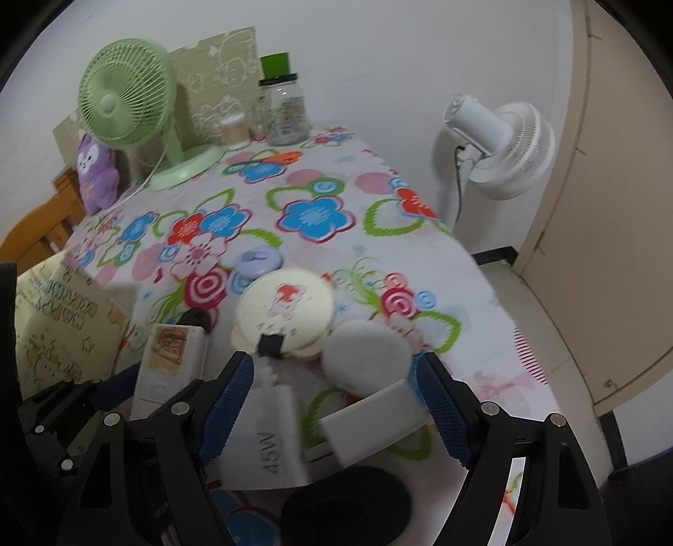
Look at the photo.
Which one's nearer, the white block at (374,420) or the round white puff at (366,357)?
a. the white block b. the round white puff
a
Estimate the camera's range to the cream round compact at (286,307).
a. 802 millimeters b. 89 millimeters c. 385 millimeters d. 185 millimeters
d
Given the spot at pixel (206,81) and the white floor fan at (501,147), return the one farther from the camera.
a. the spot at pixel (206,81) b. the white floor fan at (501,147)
b
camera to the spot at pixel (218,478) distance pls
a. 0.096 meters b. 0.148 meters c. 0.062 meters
a
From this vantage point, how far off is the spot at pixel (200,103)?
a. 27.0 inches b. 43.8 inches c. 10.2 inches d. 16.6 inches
d
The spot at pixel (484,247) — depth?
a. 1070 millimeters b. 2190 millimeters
a
